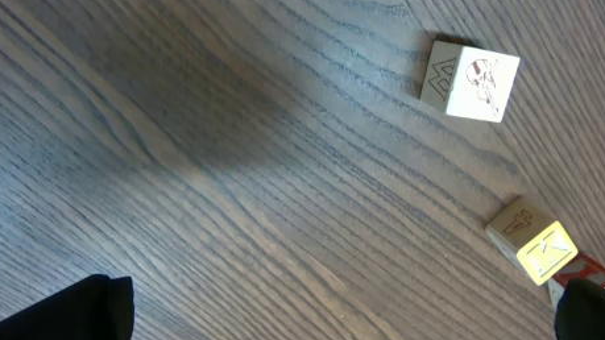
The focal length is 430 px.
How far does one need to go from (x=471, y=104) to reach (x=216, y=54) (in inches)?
4.58

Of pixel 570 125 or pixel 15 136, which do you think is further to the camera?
pixel 570 125

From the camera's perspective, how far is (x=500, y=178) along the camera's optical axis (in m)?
0.241

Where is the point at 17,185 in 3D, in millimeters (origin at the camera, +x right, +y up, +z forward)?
(-126, -6, 196)

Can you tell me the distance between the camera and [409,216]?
0.782 feet

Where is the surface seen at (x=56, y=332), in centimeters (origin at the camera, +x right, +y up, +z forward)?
(-4.2, -2.8, 7.7)

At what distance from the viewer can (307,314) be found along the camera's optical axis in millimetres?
250

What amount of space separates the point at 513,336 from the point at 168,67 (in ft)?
0.909

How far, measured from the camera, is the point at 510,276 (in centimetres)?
26.9

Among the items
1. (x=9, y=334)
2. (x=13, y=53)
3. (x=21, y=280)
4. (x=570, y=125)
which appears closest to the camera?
(x=9, y=334)

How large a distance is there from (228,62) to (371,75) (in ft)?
0.222

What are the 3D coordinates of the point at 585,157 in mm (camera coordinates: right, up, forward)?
(170, 7, 246)

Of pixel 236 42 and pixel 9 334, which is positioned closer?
pixel 9 334

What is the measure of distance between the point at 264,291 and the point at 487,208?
0.448ft

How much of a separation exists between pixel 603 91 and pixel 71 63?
0.894 feet

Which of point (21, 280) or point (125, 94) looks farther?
point (21, 280)

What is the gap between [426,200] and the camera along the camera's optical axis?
9.33 inches

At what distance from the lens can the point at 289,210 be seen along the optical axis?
22.4 cm

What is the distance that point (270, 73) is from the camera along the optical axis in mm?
198

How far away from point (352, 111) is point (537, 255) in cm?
12.7

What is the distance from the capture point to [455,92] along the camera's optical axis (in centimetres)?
18.5

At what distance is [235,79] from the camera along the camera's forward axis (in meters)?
0.196

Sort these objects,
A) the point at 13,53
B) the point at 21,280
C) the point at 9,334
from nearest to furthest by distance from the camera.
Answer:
the point at 9,334 < the point at 13,53 < the point at 21,280
